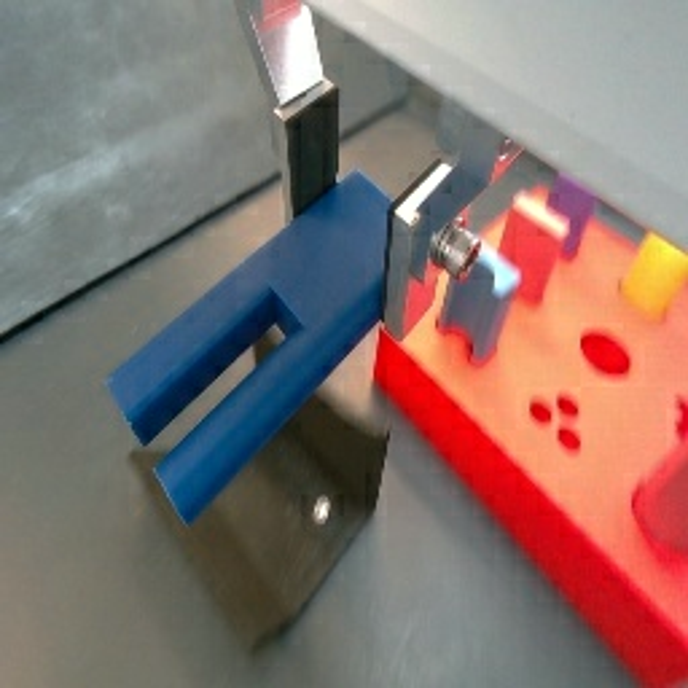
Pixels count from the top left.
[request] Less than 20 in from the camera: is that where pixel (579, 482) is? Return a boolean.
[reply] true
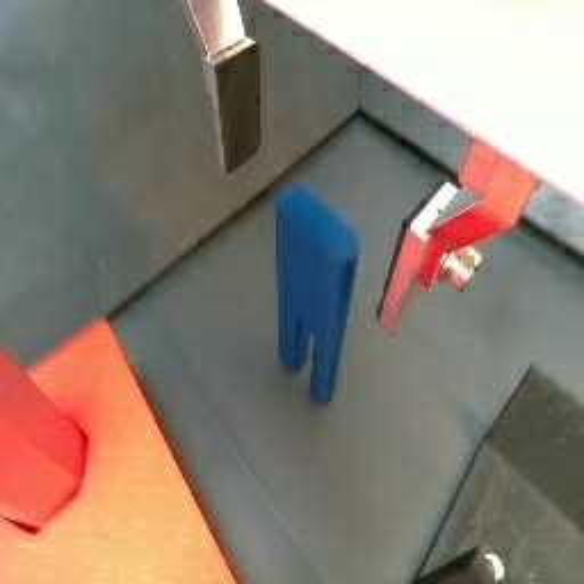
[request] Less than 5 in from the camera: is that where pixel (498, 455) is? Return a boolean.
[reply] false
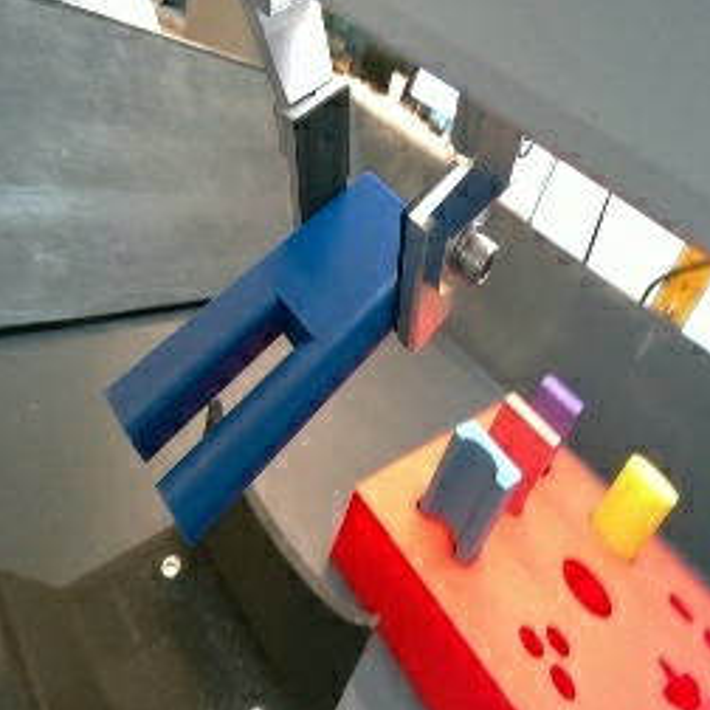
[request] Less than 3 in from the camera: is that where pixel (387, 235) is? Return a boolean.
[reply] false
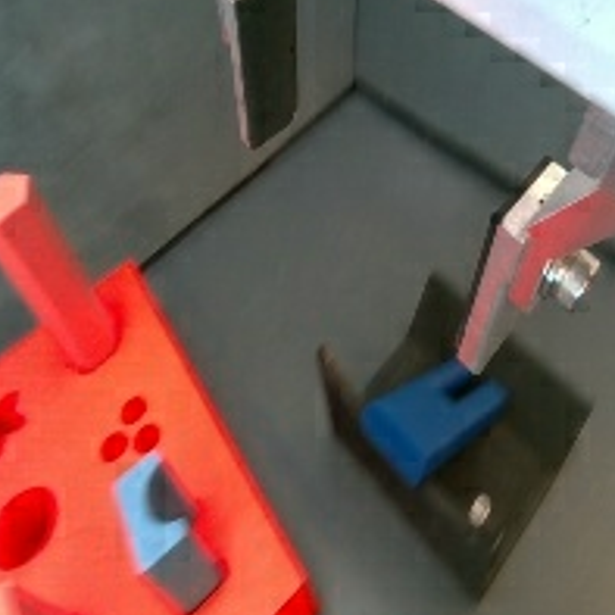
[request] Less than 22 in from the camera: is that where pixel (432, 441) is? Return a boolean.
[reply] true
